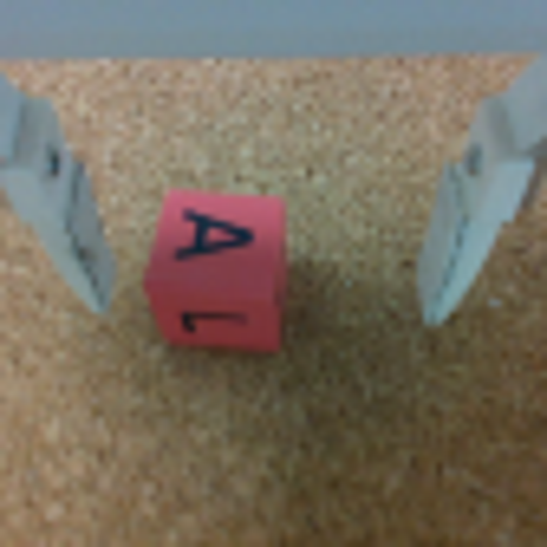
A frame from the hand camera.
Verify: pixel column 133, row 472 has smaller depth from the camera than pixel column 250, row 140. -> Yes
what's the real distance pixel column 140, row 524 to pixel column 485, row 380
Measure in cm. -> 10.5cm
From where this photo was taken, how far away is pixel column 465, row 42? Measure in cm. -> 8.1cm
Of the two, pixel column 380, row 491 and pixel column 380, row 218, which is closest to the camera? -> Pixel column 380, row 491
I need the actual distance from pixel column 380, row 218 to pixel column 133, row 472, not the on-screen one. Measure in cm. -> 11.5cm
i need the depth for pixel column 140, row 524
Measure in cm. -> 18.3cm
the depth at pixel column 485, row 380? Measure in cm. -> 20.2cm
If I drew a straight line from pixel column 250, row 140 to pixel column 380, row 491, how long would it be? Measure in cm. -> 13.6cm
